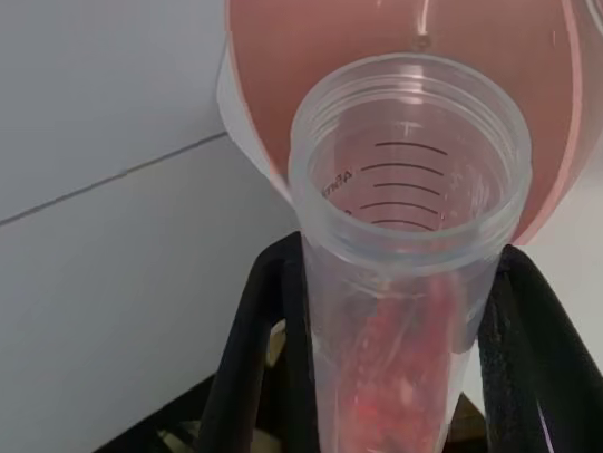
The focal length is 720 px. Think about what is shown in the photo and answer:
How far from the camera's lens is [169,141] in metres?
0.44

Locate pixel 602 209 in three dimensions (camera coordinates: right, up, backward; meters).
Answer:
(0.121, 0.007, -0.283)

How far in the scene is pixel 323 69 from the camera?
0.31m

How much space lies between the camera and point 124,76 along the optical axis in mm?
375

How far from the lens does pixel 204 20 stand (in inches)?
15.23

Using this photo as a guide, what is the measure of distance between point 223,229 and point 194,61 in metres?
0.19

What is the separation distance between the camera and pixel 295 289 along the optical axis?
0.11m

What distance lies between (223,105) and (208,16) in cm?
6.7

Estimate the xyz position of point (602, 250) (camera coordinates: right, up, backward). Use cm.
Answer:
(12.4, -1.0, -29.1)

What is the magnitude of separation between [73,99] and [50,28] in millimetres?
47

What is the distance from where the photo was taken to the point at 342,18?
0.30m

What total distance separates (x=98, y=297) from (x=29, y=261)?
9.1 centimetres

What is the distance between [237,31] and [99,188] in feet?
0.59

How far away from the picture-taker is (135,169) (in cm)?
43.9

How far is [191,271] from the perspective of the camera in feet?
1.94

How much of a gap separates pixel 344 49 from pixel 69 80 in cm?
13.6

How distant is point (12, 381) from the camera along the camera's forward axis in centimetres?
51.5

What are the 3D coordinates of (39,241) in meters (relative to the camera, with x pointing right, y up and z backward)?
(-0.151, -0.010, -0.425)
